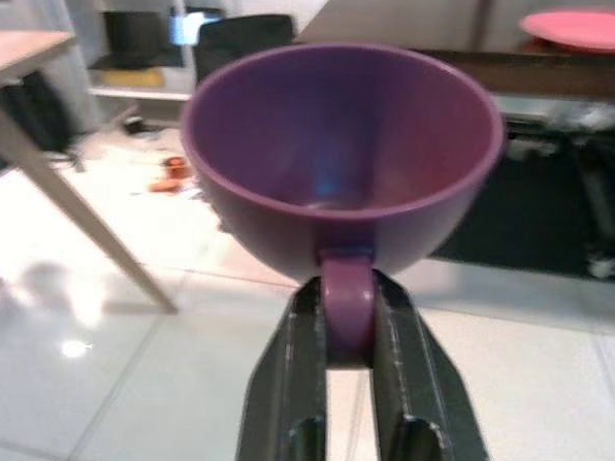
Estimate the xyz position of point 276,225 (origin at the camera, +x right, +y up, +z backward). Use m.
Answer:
(-0.007, 0.001, -0.098)

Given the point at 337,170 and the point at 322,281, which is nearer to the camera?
the point at 322,281

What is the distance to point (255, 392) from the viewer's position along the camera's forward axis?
0.072 metres

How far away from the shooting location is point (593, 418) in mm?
807

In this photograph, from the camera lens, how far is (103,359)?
3.141 feet

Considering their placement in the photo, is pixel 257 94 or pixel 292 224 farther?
pixel 257 94

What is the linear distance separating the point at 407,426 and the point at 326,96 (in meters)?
0.123

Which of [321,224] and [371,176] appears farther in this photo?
[371,176]

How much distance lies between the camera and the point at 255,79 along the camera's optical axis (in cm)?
14.0

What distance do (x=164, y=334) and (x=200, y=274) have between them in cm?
19.9

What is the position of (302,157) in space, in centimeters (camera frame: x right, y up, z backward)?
(-0.2, 3.0, -16.9)

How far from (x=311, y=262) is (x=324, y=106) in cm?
7.6

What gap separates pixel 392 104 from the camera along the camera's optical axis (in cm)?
15.0

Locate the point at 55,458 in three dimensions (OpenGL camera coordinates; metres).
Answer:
(-0.488, -0.441, -0.812)

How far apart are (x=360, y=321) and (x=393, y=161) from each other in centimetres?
9.1

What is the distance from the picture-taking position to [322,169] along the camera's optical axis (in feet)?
0.573

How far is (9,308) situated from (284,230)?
1263mm

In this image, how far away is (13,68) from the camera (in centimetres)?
58.5

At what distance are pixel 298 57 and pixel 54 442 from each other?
0.977m

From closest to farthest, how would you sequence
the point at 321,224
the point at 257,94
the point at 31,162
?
the point at 321,224 < the point at 257,94 < the point at 31,162

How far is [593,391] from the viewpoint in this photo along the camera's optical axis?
2.786 feet

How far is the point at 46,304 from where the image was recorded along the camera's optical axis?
108.9cm

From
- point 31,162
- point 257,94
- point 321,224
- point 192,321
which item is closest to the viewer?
point 321,224
